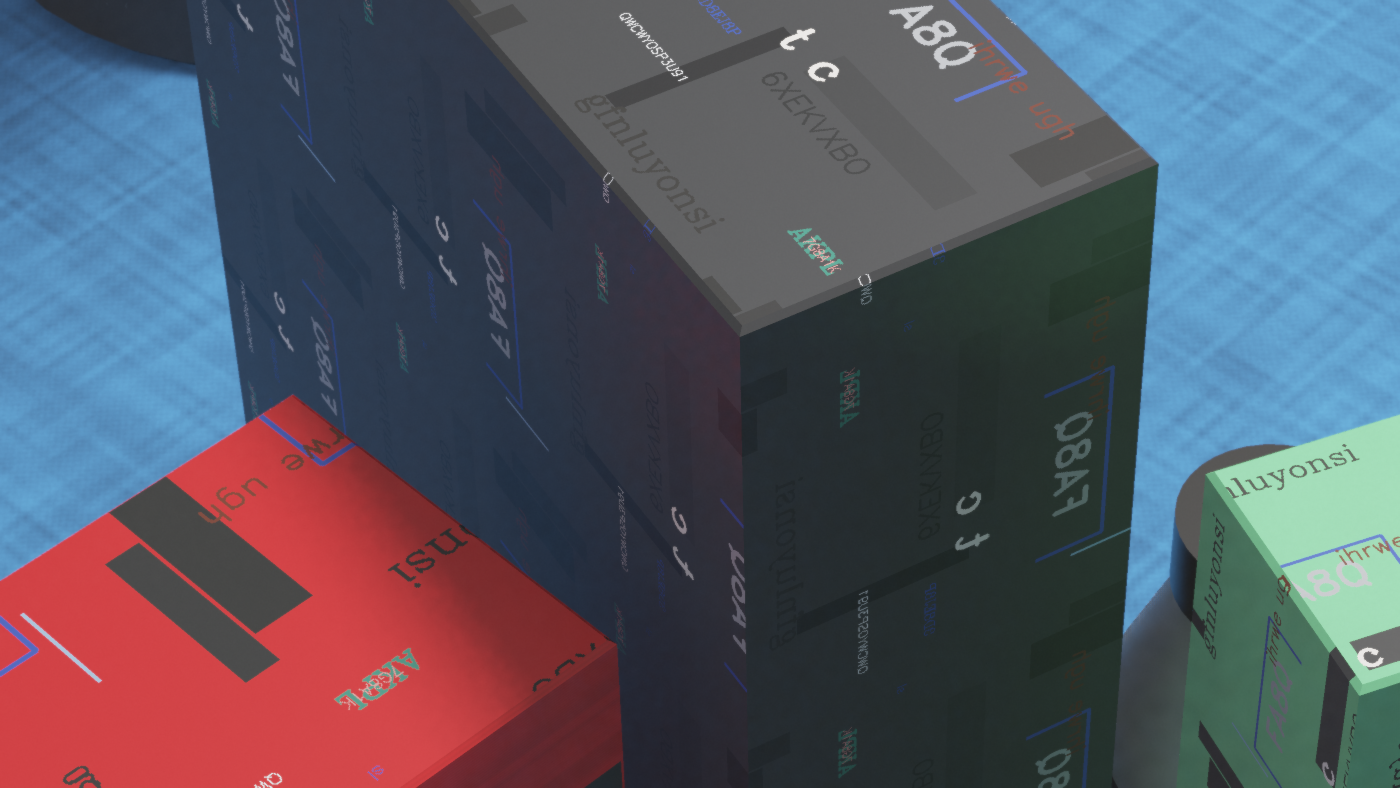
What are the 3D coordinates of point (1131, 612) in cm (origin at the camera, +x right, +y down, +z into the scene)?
(7.8, 4.0, 72.7)

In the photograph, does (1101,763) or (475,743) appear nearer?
(475,743)

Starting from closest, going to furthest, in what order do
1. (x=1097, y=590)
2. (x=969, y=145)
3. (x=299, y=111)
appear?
1. (x=969, y=145)
2. (x=1097, y=590)
3. (x=299, y=111)

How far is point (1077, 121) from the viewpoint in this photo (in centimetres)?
48.3

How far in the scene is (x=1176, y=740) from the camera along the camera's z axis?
58.6cm

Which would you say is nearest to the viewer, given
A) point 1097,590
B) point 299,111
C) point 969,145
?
point 969,145

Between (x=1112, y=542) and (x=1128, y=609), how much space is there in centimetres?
20.8

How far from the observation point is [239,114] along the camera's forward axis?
23.84 inches

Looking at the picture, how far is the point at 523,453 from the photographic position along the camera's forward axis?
21.44 inches

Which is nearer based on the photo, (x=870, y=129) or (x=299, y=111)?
(x=870, y=129)

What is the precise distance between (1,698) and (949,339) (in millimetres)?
123

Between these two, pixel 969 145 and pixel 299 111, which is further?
pixel 299 111

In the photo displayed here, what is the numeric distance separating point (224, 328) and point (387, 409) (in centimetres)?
19.9

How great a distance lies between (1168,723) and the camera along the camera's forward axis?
0.587 metres

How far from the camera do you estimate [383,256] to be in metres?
0.568

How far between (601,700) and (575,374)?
43mm

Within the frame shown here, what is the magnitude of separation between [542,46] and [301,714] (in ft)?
0.286

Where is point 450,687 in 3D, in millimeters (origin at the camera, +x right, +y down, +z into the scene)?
(-30, 36, 489)

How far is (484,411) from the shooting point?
553 mm

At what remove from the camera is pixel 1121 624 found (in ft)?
1.754

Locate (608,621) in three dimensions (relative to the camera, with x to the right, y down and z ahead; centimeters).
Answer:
(-1.2, 3.1, 53.9)

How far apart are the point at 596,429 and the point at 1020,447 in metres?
0.055

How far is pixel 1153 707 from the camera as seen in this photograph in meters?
0.589
